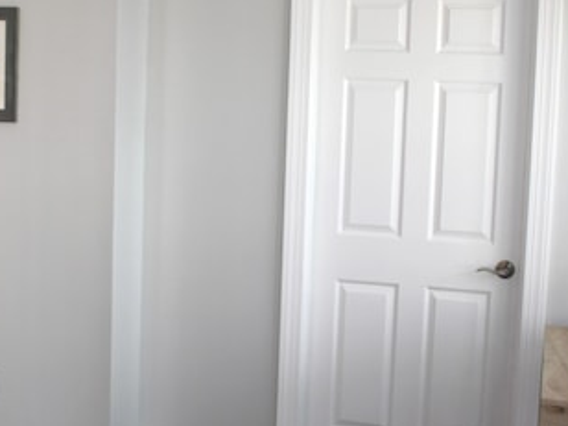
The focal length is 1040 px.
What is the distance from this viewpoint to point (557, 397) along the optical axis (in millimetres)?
2858

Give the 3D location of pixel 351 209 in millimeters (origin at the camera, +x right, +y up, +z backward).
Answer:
(255, 15, -4032)

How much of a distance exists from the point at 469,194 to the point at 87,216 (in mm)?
1426

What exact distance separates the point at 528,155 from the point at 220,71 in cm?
118

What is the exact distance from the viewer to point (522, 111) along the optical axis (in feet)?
12.6

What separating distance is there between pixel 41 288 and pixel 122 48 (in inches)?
38.2

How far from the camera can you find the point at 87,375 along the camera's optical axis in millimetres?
3937

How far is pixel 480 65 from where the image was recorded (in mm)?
3878

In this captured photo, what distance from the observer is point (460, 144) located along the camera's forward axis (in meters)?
3.92

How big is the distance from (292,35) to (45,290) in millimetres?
1351

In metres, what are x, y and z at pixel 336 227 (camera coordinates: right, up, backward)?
(0.20, -0.06, -4.04)

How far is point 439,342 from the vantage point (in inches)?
158

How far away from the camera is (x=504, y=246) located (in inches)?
155

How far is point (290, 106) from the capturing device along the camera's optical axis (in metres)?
3.93

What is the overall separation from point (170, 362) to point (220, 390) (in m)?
0.23

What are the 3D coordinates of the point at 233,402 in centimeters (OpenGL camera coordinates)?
(-20, -75, -413)

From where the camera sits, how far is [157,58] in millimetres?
4037

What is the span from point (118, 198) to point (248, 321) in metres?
0.71
